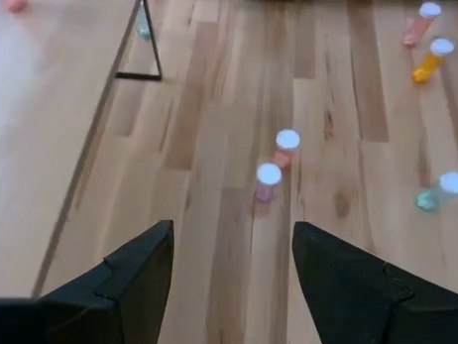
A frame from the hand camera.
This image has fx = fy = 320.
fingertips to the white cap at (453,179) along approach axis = 9.0 in
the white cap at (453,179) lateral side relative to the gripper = right
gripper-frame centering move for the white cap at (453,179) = 9.9 in right, 2.4 in down
